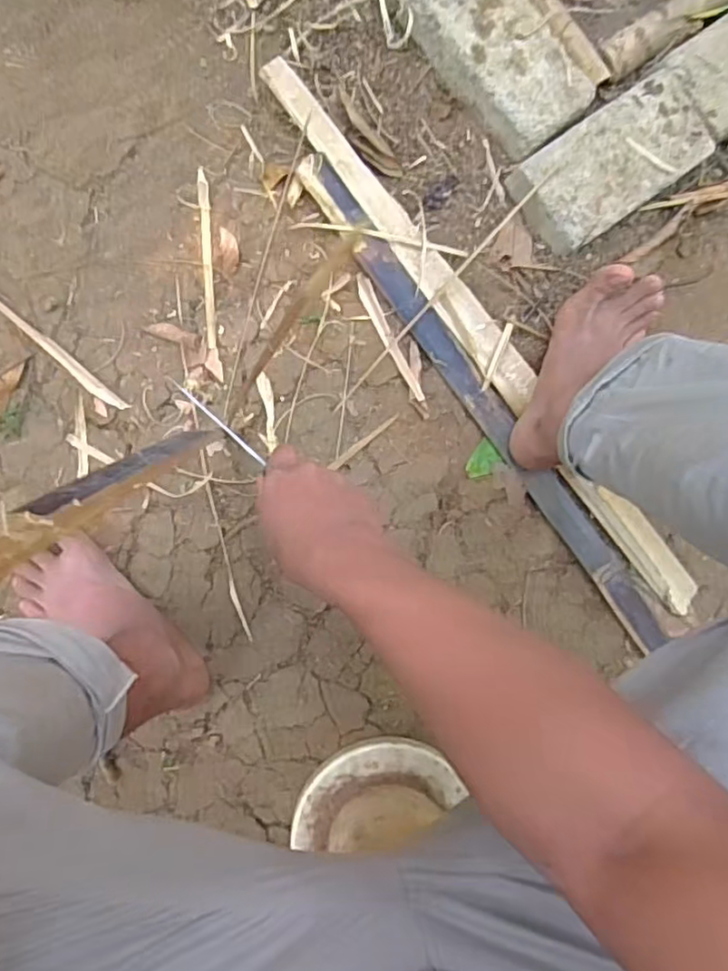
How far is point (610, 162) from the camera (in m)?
0.68
